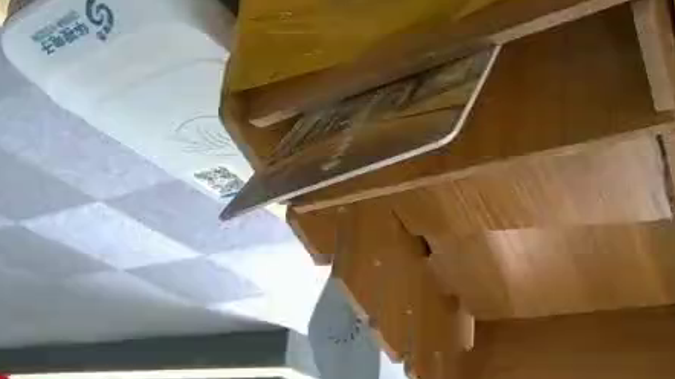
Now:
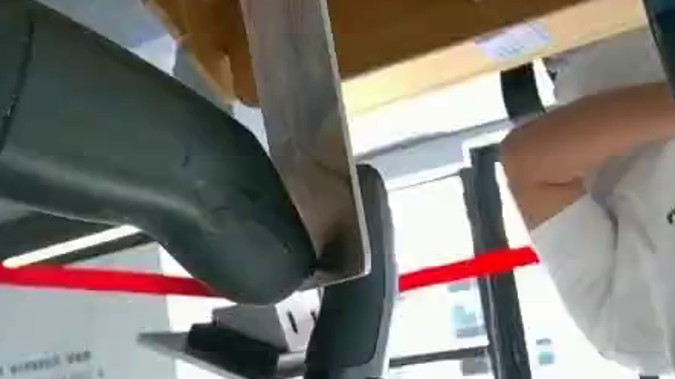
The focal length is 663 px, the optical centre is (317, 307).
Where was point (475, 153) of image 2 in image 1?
hidden
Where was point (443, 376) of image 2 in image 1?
out of view
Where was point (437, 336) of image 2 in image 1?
out of view
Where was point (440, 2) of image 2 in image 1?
out of view
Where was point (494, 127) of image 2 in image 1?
hidden
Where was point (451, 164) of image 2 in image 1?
out of view
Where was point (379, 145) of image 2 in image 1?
hidden
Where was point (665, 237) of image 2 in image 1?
out of view
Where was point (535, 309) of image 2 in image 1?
out of view
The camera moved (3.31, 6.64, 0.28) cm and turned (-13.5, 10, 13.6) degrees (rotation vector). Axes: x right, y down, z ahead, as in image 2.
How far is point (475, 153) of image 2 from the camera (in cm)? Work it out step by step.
Match in image 1: hidden, so can't triangulate
Depth by eye ~ 389.4 cm
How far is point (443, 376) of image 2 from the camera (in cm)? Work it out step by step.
Match in image 1: out of view, so can't triangulate
Depth by eye ~ 390.4 cm
